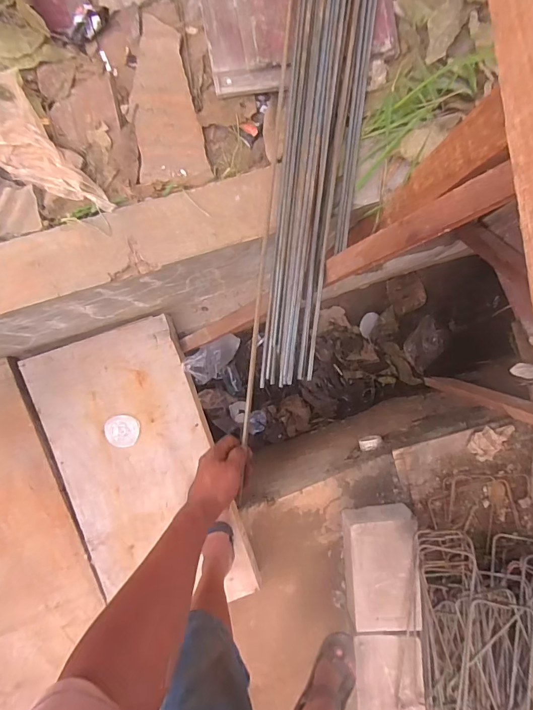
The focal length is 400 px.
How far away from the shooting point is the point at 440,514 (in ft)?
3.920

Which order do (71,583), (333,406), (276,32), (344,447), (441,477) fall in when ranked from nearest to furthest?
(276,32)
(71,583)
(441,477)
(344,447)
(333,406)

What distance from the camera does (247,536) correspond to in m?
1.147

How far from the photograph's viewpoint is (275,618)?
1.157 metres

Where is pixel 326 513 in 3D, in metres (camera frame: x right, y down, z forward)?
(0.182, 0.479, 1.203)

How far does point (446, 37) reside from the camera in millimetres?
668

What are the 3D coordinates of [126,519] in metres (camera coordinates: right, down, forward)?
(-0.385, 0.454, 1.095)

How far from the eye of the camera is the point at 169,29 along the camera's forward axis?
0.666 m

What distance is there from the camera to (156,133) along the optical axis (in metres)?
0.683

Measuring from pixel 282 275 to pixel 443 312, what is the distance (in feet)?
4.062

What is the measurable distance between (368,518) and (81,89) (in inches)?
47.57

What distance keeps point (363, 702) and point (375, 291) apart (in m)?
1.340

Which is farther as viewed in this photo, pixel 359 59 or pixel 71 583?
pixel 71 583

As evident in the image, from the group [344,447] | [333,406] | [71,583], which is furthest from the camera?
[333,406]

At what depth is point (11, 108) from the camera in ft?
2.141

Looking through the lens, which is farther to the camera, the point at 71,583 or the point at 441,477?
the point at 441,477

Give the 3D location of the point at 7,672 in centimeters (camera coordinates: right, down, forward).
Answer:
(-65.6, 80.6, 100.9)

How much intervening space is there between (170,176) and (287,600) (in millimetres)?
1164

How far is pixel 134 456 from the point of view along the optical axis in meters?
1.105

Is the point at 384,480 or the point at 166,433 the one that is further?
the point at 384,480

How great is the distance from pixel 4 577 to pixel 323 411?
3.828ft

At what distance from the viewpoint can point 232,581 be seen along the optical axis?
1.093 meters

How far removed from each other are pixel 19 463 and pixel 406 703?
125.3 centimetres
